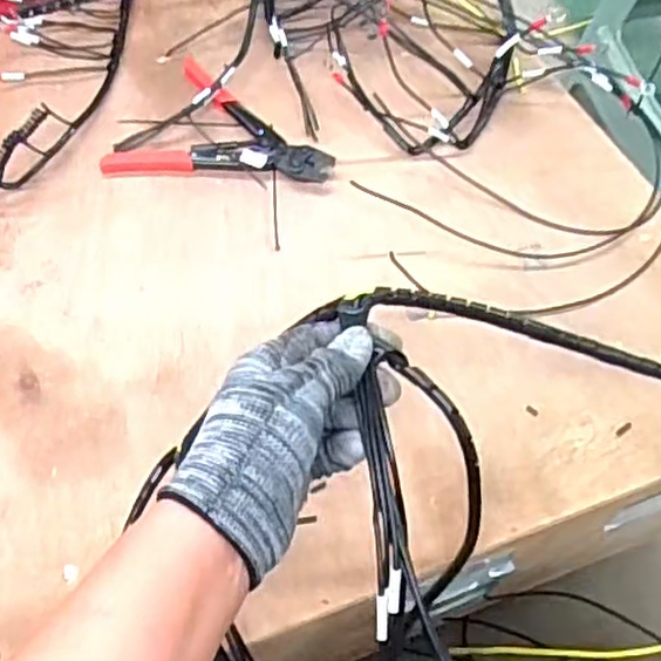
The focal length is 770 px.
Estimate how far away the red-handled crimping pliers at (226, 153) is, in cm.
70.9
